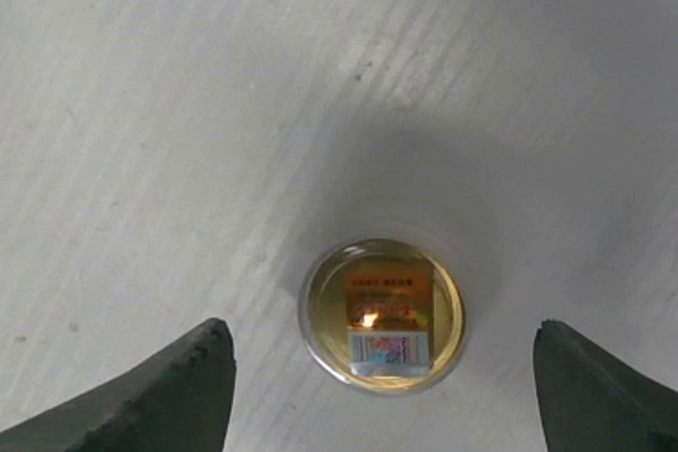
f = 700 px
1. How far are the fingers' ends from the cap located at (x=382, y=312)?
0.014 m
